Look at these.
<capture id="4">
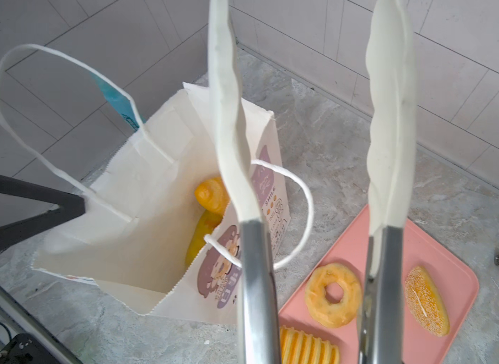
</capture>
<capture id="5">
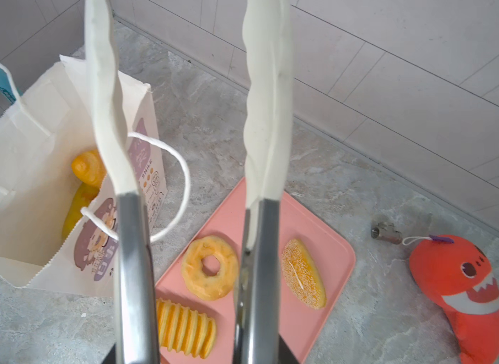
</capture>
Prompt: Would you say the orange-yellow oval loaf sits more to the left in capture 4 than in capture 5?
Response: no

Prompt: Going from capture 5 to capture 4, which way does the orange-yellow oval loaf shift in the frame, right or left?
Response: right

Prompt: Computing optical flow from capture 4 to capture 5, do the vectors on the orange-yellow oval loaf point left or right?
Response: left

